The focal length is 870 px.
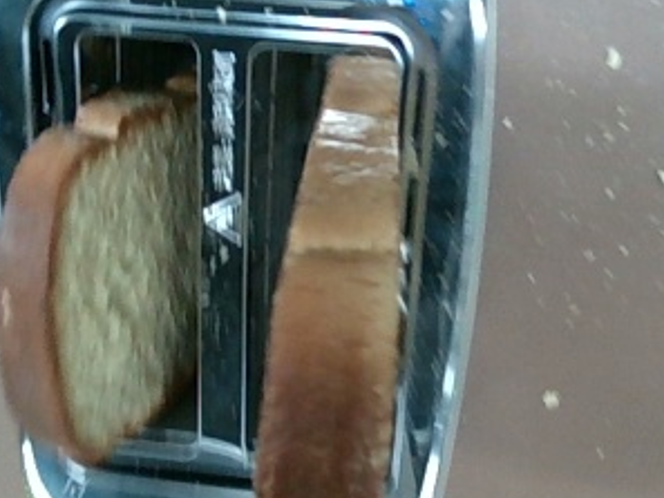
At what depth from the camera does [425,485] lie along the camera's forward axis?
0.293 metres

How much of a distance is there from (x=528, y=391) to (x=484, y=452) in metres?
0.046

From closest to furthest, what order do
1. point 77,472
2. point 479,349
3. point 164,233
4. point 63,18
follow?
point 63,18 → point 164,233 → point 77,472 → point 479,349

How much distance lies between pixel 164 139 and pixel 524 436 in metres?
0.297

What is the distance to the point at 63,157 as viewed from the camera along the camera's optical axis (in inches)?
9.22

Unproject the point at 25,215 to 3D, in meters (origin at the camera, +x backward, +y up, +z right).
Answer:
(-0.229, 0.009, -0.079)

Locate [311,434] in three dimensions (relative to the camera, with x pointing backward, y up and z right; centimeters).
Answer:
(-10.9, -2.3, -0.2)

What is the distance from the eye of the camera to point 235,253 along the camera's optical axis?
10.58 inches

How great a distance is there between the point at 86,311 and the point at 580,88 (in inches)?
10.72

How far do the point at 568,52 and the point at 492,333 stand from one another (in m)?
0.152

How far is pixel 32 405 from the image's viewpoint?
9.49 inches

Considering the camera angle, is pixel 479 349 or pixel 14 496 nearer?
pixel 479 349

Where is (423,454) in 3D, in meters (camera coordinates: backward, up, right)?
(-0.288, -0.069, 0.031)

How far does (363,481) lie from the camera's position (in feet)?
0.363

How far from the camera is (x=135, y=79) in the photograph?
0.272m

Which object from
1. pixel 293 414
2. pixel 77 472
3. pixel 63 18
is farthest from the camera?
pixel 77 472

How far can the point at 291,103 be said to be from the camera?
0.844 ft

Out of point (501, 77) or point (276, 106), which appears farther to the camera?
point (501, 77)

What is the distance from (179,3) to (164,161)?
5.3 cm

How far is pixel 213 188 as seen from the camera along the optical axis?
0.861 ft

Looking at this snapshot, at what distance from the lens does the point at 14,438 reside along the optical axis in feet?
1.739

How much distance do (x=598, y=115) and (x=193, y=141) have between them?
22.0 centimetres

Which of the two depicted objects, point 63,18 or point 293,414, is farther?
point 63,18
